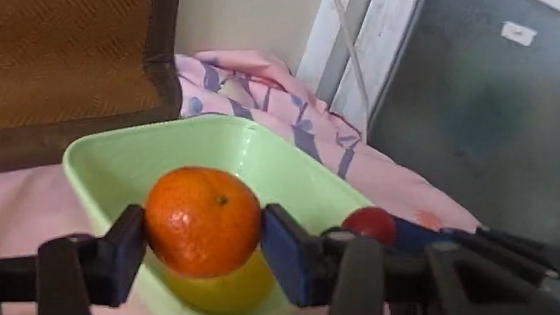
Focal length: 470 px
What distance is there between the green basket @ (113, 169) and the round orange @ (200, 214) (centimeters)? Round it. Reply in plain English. The segment joining the green basket @ (113, 169) and the round orange @ (200, 214) has a length of 19 cm.
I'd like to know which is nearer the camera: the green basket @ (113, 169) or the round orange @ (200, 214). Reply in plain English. The green basket @ (113, 169) and the round orange @ (200, 214) differ in depth, and the closer of them is the round orange.
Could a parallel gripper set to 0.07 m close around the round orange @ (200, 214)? Yes
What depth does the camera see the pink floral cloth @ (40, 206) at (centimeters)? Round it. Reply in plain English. The camera is separated from the pink floral cloth @ (40, 206) by 30 cm.
